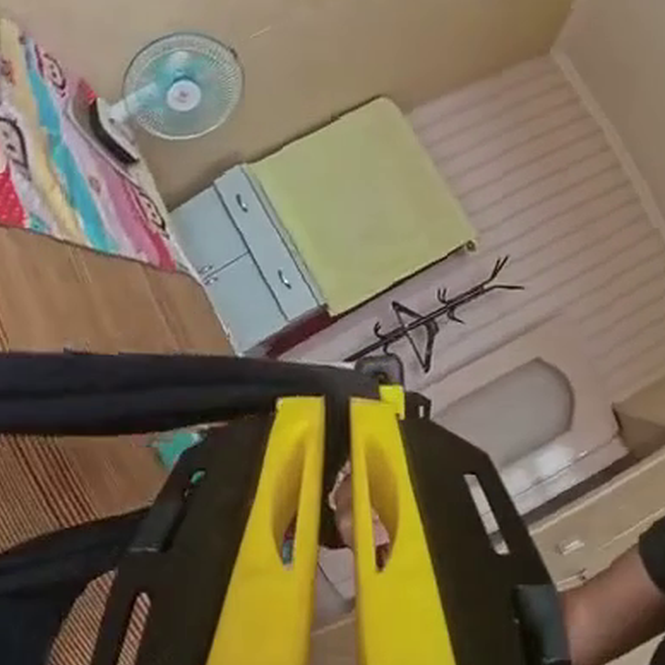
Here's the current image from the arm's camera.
**How far does point (465, 350) lie from the point of view of this shot?**
2.51 m

**I'd like the distance from the camera to point (647, 266).**
2.44 m

**What's the distance to point (641, 281) from the camera position?**
2.45 m

**distance from camera to point (549, 191)?**
2.49 m

**Point (247, 340) closer than 1.7 m to the lens?**
nope

